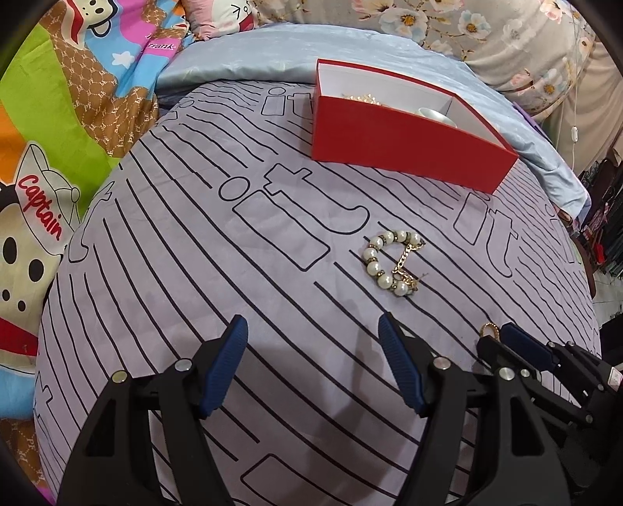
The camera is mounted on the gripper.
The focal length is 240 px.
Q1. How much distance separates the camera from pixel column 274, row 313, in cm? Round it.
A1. Approximately 14 cm.

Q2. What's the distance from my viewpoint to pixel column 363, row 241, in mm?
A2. Estimated at 172 mm.

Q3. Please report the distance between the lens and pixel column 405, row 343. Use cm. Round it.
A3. Pixel column 405, row 343 sits about 9 cm away.

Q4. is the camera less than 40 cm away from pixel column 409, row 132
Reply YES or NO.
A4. YES

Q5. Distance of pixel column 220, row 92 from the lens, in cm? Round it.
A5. I'd say 30 cm.

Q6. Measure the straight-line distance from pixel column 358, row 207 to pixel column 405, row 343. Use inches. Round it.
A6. Approximately 5 in.

